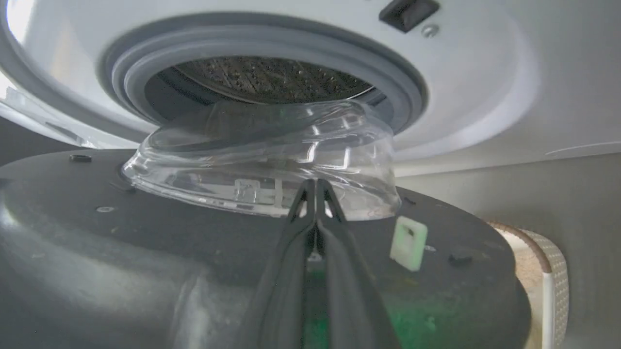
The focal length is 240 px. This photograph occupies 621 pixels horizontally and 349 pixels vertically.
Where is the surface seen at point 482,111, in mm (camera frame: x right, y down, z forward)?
(155, -54, 209)

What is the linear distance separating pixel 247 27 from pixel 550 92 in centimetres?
20.4

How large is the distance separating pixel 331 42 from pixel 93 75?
0.19 metres

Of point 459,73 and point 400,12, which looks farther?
point 459,73

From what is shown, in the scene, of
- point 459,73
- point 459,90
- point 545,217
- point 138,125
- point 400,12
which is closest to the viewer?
point 400,12

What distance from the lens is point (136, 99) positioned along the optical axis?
0.21m

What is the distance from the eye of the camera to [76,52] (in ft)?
0.49

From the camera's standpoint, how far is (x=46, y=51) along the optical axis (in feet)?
0.48

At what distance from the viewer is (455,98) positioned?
0.627 feet

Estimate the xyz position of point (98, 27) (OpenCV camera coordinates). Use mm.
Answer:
(-119, -81, 128)

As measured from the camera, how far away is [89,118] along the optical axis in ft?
0.88

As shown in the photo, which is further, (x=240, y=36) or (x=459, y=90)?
(x=459, y=90)

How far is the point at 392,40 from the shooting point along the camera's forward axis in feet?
0.43

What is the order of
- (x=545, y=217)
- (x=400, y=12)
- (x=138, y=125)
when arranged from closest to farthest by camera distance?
(x=400, y=12) → (x=138, y=125) → (x=545, y=217)

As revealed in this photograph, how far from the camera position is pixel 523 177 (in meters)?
0.44

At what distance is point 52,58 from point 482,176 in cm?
65.7

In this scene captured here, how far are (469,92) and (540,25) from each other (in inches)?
3.15

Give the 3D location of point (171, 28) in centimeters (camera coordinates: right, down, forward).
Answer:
(-7.6, -8.0, 12.9)

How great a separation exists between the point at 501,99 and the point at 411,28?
117mm

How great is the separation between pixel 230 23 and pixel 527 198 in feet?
1.82

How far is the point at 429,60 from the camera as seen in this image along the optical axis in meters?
0.15

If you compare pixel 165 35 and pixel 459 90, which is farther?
pixel 459 90

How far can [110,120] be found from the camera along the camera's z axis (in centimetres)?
28.8
